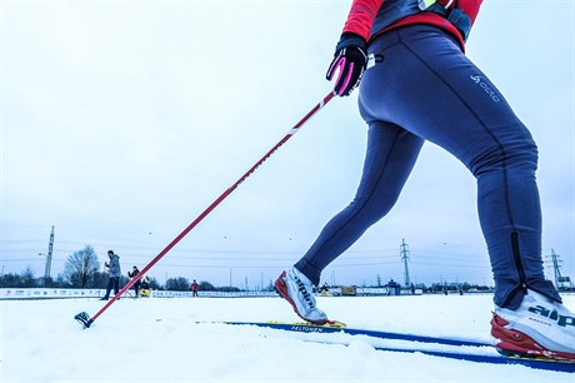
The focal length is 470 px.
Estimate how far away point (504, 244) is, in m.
1.14
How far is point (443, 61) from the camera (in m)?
1.26
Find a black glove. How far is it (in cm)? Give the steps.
Position in the image: (348, 63)
Endpoints: (340, 95), (355, 34)
Apparent size = √((355 − 340)² + (95 − 34)²) = 63 px
Real size ≈ 17.4 cm
Depth = focal length × real size / apparent size = 470 × 17.4 / 63 = 129.8 cm
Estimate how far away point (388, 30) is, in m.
1.37
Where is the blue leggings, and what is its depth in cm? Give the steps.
Position in the image: (455, 125)
Endpoints: (378, 38), (523, 296)
Apparent size = √((523 − 378)² + (296 − 38)²) = 296 px
Real size ≈ 78.8 cm
Depth = focal length × real size / apparent size = 470 × 78.8 / 296 = 125.1 cm
